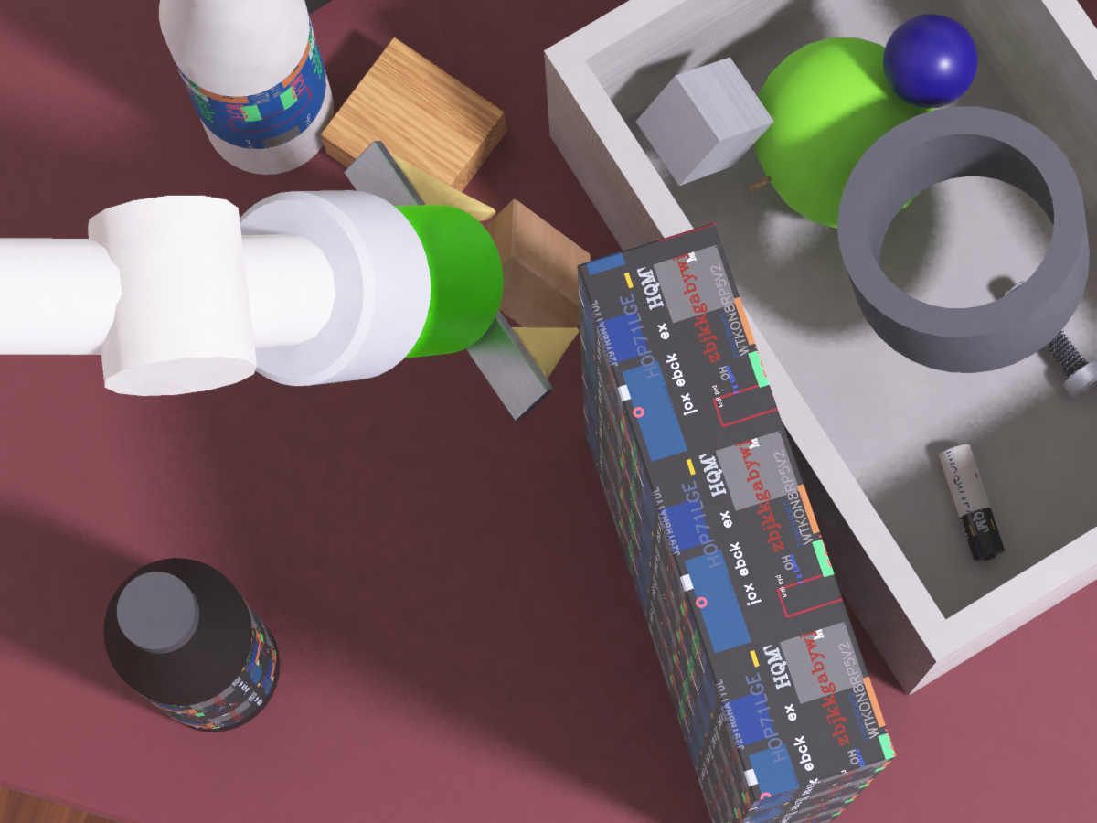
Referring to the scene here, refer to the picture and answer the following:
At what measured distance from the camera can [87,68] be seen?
1.385 m

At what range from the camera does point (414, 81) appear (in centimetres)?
135.0

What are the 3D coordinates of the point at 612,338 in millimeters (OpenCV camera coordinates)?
(22, -25, 1051)

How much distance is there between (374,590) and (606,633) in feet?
0.342

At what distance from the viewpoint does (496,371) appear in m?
1.194

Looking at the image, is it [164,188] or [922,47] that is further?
[164,188]

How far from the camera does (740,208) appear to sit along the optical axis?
1362 millimetres

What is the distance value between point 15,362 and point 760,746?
0.478 m

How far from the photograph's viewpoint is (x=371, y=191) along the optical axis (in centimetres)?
121.8

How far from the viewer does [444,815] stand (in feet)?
4.303

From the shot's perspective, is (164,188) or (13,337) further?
(164,188)

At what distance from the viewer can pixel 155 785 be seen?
1317 millimetres

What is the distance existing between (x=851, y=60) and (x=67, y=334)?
0.410 m

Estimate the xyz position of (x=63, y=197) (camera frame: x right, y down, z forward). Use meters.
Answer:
(-0.221, -0.097, 1.373)

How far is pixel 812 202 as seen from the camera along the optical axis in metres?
1.304
